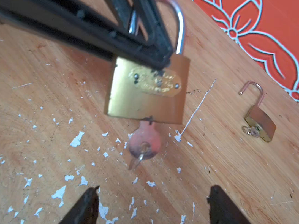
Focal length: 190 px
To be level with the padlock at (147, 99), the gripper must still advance 25 mm.
